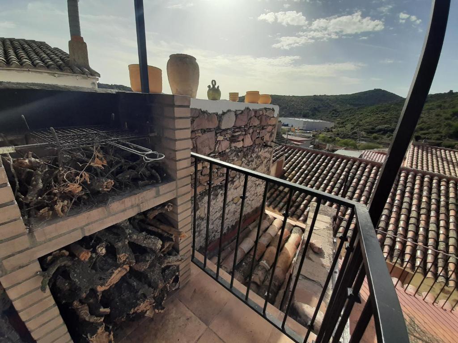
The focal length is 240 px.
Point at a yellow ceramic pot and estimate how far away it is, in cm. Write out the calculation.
Position in the image: (151, 78)
Endpoints: (129, 73), (161, 82)
Size in pixels = √((161 - 129)² + (82 - 73)²) = 33 px
Real size ≈ 32.1 cm
Depth = focal length × real size / size in pixels = 240 × 32.1 / 33 = 233.5 cm
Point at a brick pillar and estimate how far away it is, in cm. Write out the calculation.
Position in the image: (177, 169)
Endpoints: (173, 96), (187, 282)
Size in pixels = √((187 - 173)² + (282 - 96)²) = 187 px
Real size ≈ 125.9 cm
Depth = focal length × real size / size in pixels = 240 × 125.9 / 187 = 161.6 cm
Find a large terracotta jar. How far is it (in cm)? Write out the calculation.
Position in the image: (183, 74)
Endpoints: (178, 53), (188, 95)
Size in pixels = √((188 - 178)² + (95 - 53)²) = 43 px
Real size ≈ 42.5 cm
Depth = focal length × real size / size in pixels = 240 × 42.5 / 43 = 237.2 cm
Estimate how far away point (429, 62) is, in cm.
88.8
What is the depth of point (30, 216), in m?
1.175
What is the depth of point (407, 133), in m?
0.958
